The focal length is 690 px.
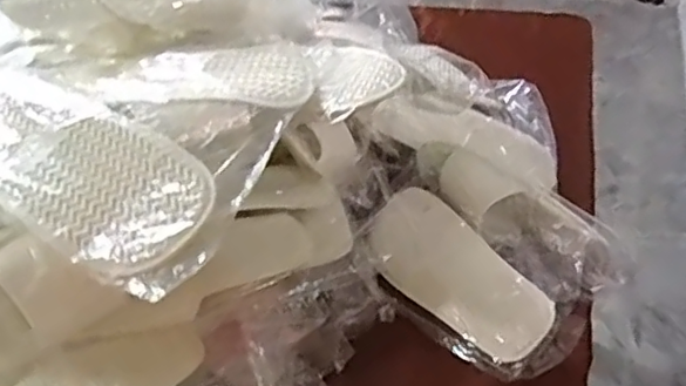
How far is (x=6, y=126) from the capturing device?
54.0 centimetres

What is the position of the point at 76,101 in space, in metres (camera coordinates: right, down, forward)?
(-0.212, -0.073, 0.551)

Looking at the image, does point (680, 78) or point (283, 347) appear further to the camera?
point (680, 78)

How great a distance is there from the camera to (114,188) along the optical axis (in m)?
0.512

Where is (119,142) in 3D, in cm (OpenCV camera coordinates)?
(-17.0, -3.8, 52.6)

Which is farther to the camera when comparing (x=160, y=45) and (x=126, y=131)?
(x=160, y=45)

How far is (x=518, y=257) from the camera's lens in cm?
70.1

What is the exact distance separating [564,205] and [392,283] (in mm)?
194

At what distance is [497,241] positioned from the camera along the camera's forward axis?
72.0 centimetres

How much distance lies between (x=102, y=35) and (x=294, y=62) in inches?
7.61

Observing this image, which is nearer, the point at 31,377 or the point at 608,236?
the point at 31,377

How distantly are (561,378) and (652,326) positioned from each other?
1018mm

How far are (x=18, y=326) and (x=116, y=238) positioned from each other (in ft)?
0.426

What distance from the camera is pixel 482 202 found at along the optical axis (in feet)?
2.384

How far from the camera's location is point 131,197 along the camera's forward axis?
0.507 m

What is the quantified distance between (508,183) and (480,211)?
0.042 m

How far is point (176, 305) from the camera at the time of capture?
0.619 metres

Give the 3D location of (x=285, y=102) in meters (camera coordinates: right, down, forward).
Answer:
(-0.047, -0.073, 0.559)

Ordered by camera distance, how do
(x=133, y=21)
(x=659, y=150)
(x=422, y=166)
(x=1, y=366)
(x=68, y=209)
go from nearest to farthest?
(x=68, y=209)
(x=1, y=366)
(x=133, y=21)
(x=422, y=166)
(x=659, y=150)

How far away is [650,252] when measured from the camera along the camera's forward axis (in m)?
1.696

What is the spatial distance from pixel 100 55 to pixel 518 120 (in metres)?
0.501

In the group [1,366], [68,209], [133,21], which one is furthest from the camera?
[133,21]

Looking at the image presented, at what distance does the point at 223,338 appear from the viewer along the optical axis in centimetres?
66.8
